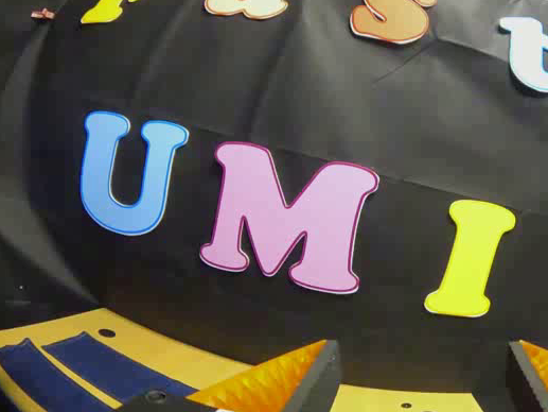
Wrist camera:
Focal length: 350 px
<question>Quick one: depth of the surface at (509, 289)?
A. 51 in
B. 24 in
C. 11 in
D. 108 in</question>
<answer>B.</answer>
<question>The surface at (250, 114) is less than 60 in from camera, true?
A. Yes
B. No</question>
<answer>A.</answer>
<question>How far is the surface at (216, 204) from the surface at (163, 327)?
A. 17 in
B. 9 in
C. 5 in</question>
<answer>A.</answer>
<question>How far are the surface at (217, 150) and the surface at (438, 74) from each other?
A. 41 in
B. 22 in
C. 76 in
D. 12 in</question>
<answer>B.</answer>
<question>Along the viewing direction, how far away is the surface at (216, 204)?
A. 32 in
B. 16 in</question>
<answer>A.</answer>
